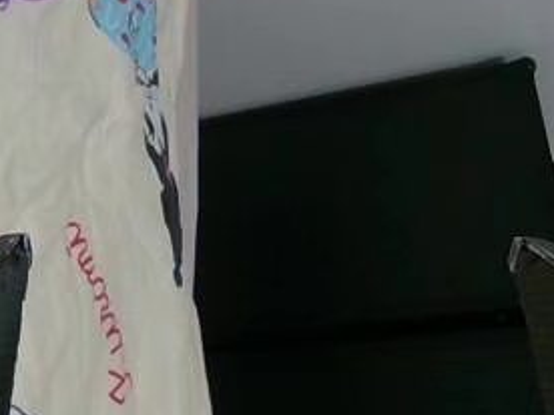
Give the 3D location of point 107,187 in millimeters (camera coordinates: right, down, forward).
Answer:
(-135, -18, 622)

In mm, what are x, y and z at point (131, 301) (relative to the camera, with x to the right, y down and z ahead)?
(-119, 75, 643)

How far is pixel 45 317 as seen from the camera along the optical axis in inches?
19.69

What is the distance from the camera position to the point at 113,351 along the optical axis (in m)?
0.60

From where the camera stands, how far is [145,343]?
669mm

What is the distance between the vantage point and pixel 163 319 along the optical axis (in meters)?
0.71

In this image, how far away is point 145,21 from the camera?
74.4 centimetres

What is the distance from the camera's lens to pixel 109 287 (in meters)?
0.60

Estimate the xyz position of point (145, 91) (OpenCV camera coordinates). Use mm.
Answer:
(-124, -112, 732)

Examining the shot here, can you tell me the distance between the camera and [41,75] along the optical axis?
53.5 cm

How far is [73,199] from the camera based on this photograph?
0.56 m

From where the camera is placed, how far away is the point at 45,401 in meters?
0.49
